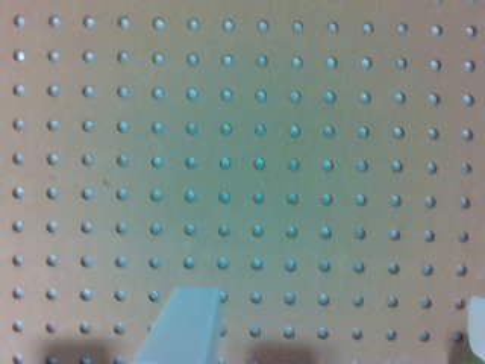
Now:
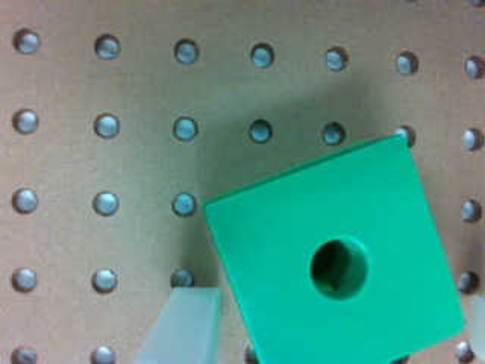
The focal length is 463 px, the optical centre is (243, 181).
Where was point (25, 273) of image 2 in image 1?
out of view
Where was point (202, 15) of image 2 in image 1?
[468, 289]
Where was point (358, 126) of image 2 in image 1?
out of view
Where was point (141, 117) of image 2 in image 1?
[440, 334]
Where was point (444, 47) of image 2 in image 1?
out of view
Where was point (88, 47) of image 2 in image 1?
[418, 305]
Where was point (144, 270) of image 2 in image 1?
out of view
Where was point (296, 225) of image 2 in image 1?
out of view
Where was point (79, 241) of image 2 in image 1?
out of view
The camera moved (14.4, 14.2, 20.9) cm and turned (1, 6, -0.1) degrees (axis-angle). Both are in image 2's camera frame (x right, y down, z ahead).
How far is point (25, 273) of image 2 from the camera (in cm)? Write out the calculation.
In image 1: out of view, so can't triangulate
Estimated depth ≈ 15.2 cm
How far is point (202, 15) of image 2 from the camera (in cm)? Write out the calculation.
In image 1: (468, 289)
Lens distortion: small
With the camera's turn undone = (468, 289) rotated by (-1, -6, 0.1) degrees = (411, 293)
Disparity in y = 293 - 15 = 278 px
Pixels from centre = 293 - 181 = 112 px
Depth = (focal length * move down - pixels from centre * move ahead) / disparity = (463 * 14.2 - 112 * 20.9) / 278 = (6574.6 - 2340.8) / 278 = 4233.8 / 278 = 15.2 cm
